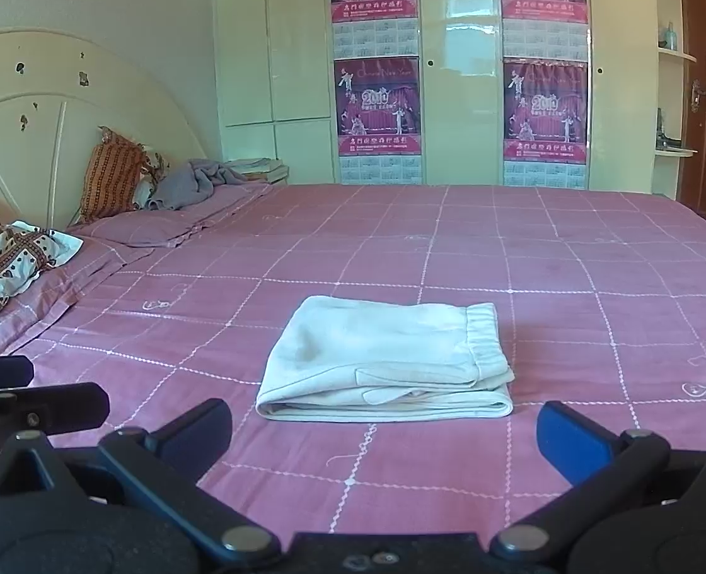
**Question:** Checking: how far is point (x=89, y=242) from my camera right now? Give it in cm. A rough figure will do. Number only.
**Answer:** 107

**Question:** Checking: how far is point (x=597, y=284) from my camera right now? Give it in cm. A rough figure will do. Number only.
**Answer:** 79

**Question:** Checking: how far is point (x=378, y=31) from my camera right now? Give it in cm. A rough figure will do. Number only.
**Answer:** 192

**Question:** Checking: how far is point (x=74, y=161) from my camera right now? Give it in cm. A rough figure will do. Number only.
**Answer:** 129

**Question:** Checking: how far is point (x=541, y=527) from my camera right now? Give it in cm. A rough figure will do. Number only.
**Answer:** 6

**Question:** Checking: how far is point (x=495, y=430) from my camera right now? Give it in cm. A rough figure will do. Number only.
**Answer:** 49

**Question:** What's the 3D distance point (x=378, y=31) to point (x=89, y=242)? Give it in cm. A rough figure will do. Number only.
**Answer:** 156

